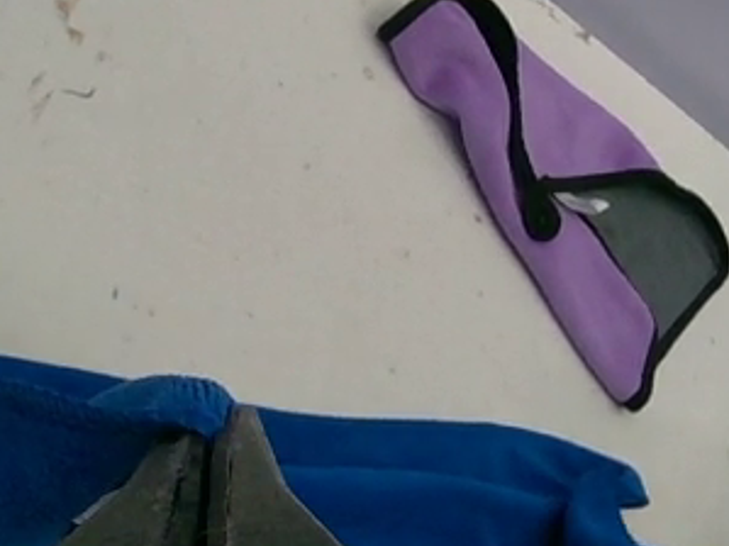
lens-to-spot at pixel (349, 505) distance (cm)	42.9
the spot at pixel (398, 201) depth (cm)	52.8
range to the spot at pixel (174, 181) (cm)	42.8
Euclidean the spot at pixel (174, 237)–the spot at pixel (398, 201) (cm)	15.1
